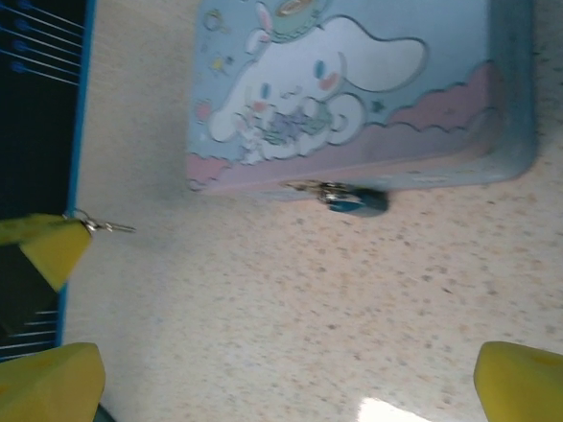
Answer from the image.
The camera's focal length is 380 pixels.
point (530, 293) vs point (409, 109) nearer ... point (409, 109)
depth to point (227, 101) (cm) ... 21.0
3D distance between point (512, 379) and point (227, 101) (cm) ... 18.2
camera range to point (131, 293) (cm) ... 44.8
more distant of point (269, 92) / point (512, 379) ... point (269, 92)
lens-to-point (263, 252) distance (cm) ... 28.9
